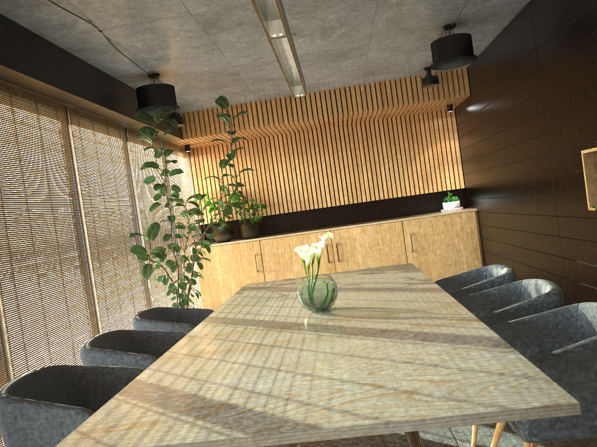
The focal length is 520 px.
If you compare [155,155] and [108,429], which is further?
[155,155]

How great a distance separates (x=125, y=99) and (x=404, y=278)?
13.2 ft

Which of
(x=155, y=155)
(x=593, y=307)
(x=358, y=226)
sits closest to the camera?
(x=593, y=307)

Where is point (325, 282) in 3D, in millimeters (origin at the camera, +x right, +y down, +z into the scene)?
(183, 409, 3572)

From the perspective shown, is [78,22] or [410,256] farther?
[410,256]

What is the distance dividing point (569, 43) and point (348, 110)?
3979 millimetres

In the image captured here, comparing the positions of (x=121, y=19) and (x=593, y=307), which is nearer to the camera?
(x=593, y=307)

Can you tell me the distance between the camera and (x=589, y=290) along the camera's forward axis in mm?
4951

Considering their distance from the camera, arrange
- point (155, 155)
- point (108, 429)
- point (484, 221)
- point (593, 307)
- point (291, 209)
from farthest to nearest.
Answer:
point (291, 209), point (484, 221), point (155, 155), point (593, 307), point (108, 429)

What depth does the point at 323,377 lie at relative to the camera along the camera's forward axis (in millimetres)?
2234

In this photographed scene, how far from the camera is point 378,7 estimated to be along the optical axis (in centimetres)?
499

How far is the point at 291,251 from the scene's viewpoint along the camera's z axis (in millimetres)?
8916

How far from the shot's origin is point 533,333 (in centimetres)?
295

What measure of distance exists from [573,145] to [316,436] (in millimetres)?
4276

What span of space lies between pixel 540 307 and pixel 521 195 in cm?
353

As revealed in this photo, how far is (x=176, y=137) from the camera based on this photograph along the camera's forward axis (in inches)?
322

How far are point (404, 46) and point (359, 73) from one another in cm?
112

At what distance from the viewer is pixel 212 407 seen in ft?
6.75

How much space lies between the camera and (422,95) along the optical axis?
26.9 ft

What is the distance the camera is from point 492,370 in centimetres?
204

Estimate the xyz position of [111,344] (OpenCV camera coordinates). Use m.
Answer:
(-1.42, 0.92, 3.93)

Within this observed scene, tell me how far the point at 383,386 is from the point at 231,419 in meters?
0.60

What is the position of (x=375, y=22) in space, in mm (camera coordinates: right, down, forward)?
(807, -2105, 5403)
